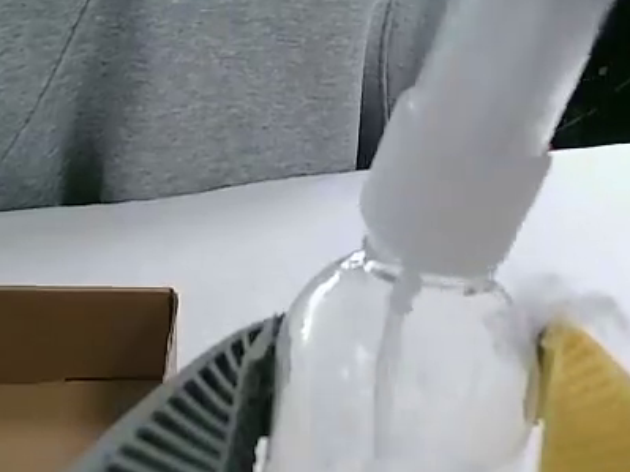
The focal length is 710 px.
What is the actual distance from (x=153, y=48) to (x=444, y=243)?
45.3 centimetres

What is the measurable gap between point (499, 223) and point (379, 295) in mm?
21

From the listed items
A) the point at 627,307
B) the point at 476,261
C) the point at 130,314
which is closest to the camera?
the point at 476,261

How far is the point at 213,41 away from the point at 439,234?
455mm

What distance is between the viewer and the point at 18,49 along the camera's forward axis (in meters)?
0.497

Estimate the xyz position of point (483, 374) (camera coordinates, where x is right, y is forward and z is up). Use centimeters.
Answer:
(2.6, 10.9, -2.1)

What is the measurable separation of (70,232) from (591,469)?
1.586ft

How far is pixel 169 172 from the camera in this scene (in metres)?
0.565

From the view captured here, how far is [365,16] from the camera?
567mm

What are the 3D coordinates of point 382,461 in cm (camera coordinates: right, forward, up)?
(1.0, 11.2, -3.4)

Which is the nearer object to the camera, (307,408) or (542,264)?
(307,408)

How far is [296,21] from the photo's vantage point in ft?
1.769

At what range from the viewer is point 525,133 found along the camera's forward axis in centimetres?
9.2

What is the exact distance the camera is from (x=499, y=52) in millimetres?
87

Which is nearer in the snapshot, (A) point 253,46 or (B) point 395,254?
(B) point 395,254

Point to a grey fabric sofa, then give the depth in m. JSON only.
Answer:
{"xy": [97, 57], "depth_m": 0.509}

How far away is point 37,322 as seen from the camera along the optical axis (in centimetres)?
35.9

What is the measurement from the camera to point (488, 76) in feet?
0.290
